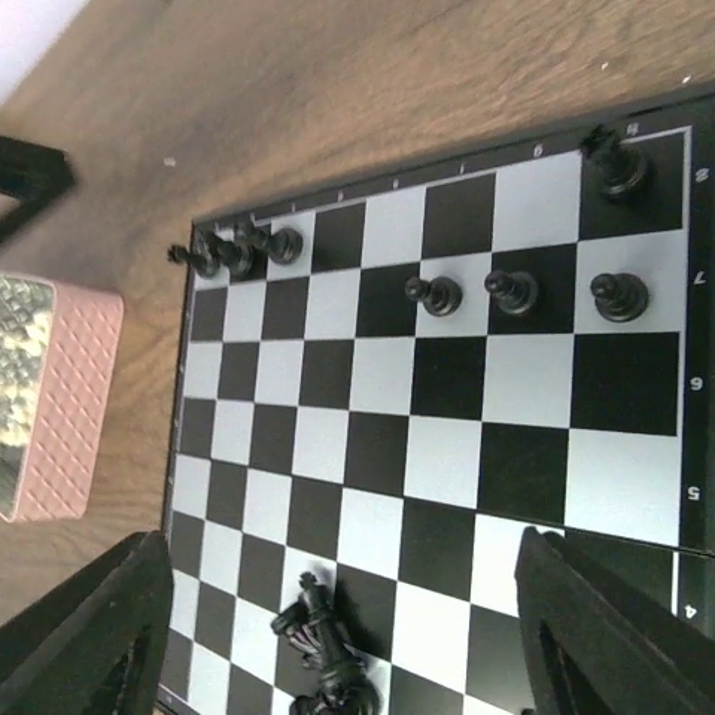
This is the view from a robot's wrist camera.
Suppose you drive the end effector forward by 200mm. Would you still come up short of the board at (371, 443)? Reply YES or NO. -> NO
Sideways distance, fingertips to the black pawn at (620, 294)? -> 8cm right
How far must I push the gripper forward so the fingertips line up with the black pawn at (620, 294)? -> 9cm
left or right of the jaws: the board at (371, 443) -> right
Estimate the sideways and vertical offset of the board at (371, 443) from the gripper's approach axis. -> 1cm right, 6cm down
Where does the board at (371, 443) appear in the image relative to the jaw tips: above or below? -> above
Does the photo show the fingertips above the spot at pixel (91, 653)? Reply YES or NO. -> YES
